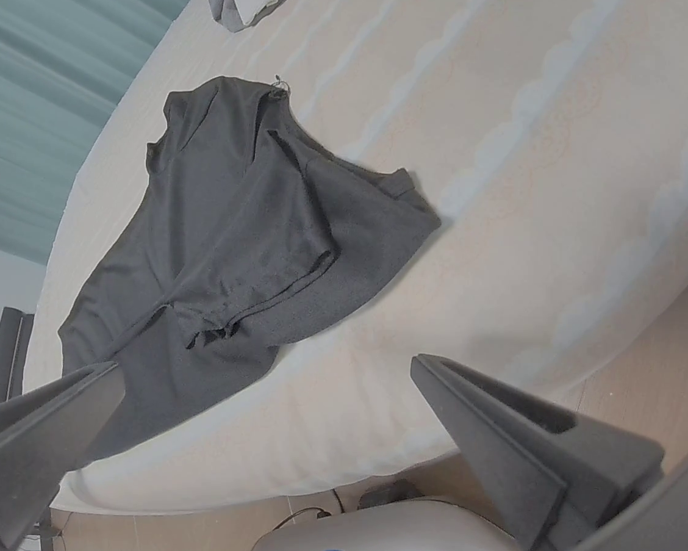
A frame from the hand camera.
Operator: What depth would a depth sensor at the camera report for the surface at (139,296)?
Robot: 305 millimeters.
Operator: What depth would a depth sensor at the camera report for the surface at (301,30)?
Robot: 269 millimeters.
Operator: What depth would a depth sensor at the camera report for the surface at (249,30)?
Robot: 350 millimeters.
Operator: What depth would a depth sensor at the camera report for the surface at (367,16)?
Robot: 215 millimeters.
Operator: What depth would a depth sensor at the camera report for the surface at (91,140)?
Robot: 1318 millimeters.
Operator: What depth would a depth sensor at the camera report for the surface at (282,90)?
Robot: 253 millimeters.
